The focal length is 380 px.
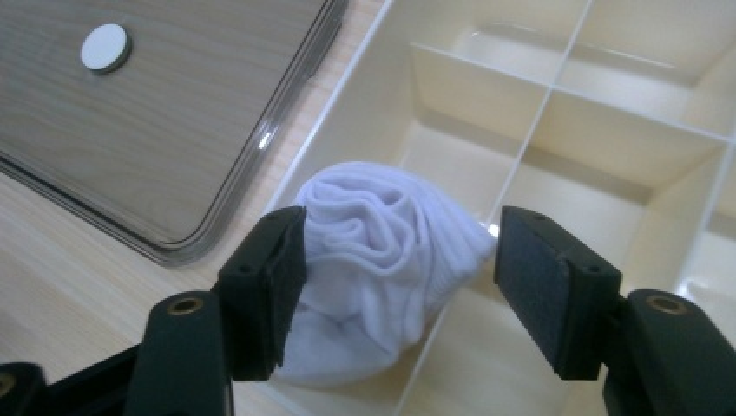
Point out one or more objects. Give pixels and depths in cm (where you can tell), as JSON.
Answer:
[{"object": "rolled white sock", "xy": [382, 260]}, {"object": "small white disc", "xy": [106, 47], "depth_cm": 25.3}]

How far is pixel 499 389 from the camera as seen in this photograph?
0.15 m

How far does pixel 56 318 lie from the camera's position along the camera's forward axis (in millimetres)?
217

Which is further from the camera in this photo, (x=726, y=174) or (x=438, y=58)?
(x=438, y=58)

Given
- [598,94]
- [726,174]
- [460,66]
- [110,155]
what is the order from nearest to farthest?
[726,174]
[460,66]
[598,94]
[110,155]

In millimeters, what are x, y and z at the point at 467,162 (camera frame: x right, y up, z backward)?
(47, 21, -176)

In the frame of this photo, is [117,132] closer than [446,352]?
No

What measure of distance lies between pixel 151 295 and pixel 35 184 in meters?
0.12

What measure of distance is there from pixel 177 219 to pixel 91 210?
63 millimetres

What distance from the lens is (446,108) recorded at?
17.7 cm

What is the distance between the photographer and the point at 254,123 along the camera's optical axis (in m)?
0.22

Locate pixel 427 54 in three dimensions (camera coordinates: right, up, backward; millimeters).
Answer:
(24, 60, -148)

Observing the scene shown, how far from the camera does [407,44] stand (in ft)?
0.49

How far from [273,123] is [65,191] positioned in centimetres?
14.4

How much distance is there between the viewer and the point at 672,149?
4.95 inches

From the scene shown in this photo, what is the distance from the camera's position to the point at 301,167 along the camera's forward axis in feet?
0.38

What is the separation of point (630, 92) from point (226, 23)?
0.23 m

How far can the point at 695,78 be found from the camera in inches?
6.27
